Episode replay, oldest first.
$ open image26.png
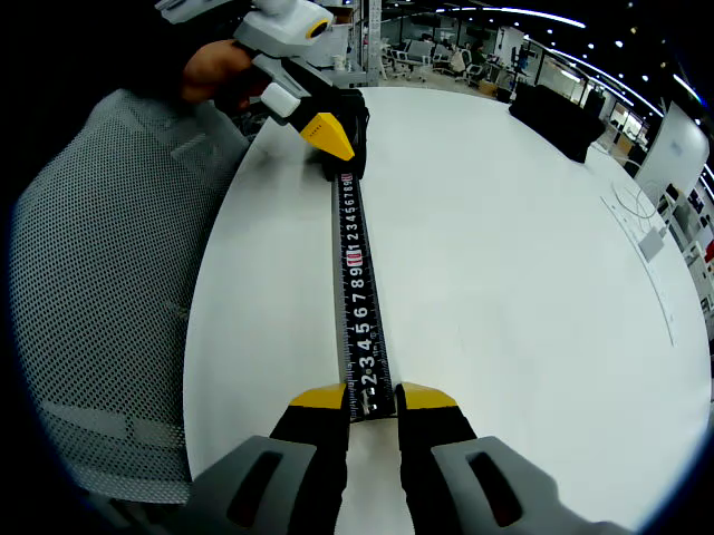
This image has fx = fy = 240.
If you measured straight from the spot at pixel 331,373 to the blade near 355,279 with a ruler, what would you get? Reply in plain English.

approx 6.1cm

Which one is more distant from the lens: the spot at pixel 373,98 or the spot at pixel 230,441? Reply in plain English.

My answer is the spot at pixel 373,98.

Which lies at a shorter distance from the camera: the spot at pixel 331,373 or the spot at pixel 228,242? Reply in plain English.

The spot at pixel 331,373, by the look of it.

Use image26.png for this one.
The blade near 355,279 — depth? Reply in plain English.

Somewhere near 15.0cm.

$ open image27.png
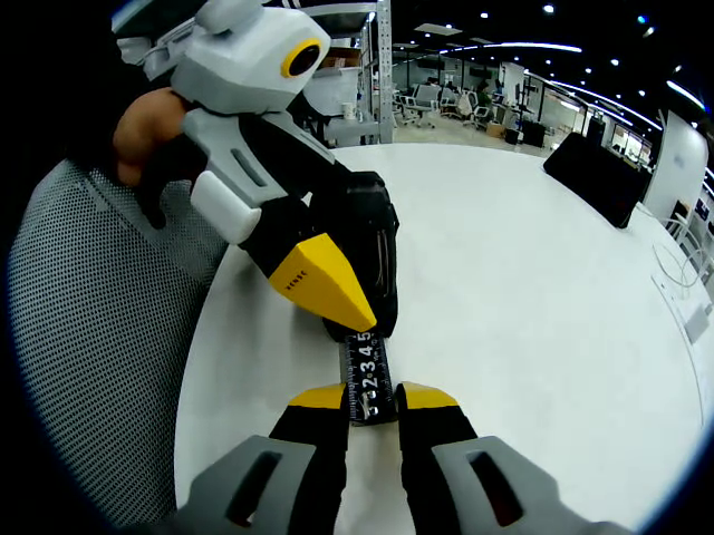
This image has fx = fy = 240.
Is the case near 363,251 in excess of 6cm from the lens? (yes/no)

Yes

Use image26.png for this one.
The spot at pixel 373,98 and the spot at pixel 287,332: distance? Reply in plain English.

Roughly 47.9cm in a straight line.

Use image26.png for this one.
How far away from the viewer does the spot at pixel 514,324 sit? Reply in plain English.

It's about 14.6cm away.

